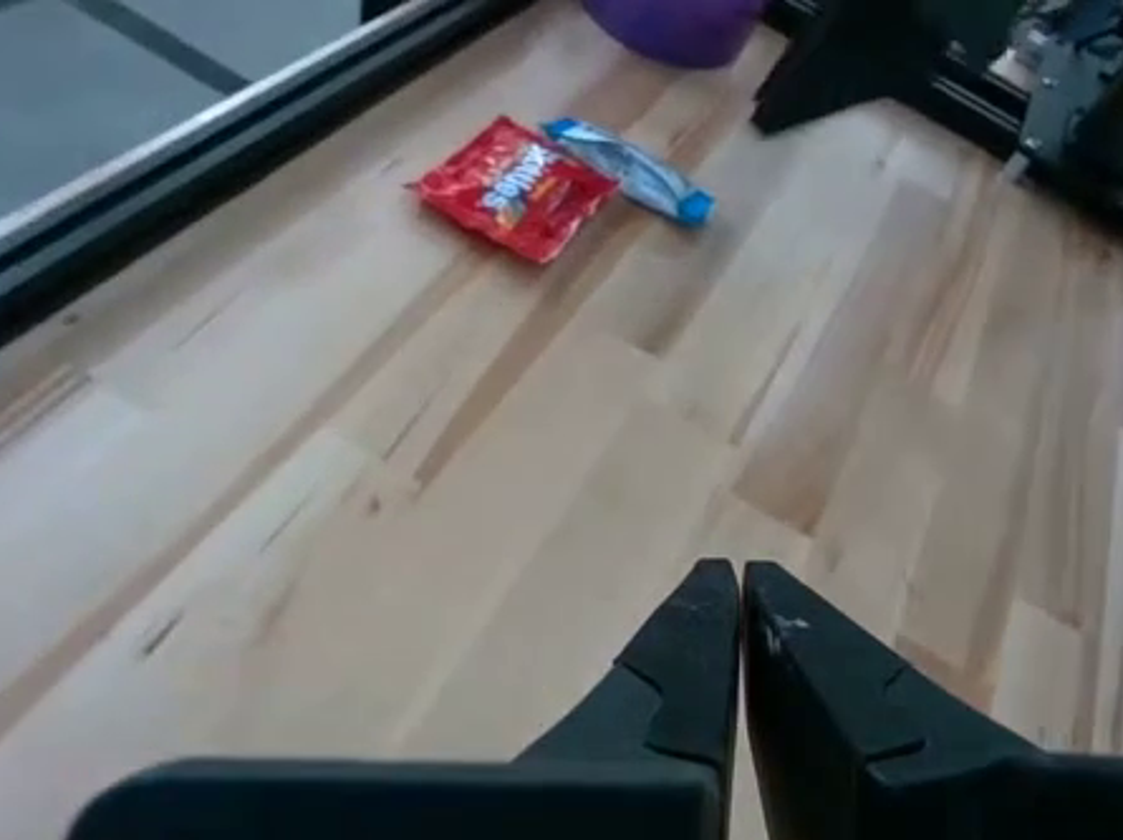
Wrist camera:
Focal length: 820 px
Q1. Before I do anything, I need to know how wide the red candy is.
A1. around 3 inches

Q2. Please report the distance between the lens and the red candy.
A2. around 15 inches

